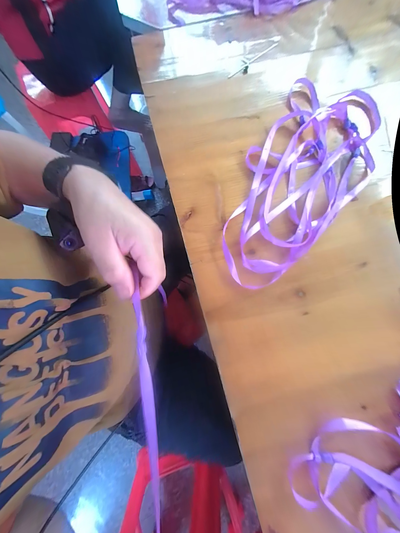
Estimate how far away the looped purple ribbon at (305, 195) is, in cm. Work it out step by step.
Opposite edges: (361, 91), (233, 279)
True size: about 33.9 cm
Apparent size = sqrt((361 - 233)^2 + (279 - 91)^2) = 227 px
Focal length: about 170 px
Distance = focal length * true size / apparent size = 170 * 33.9 / 227 = 25.4 cm
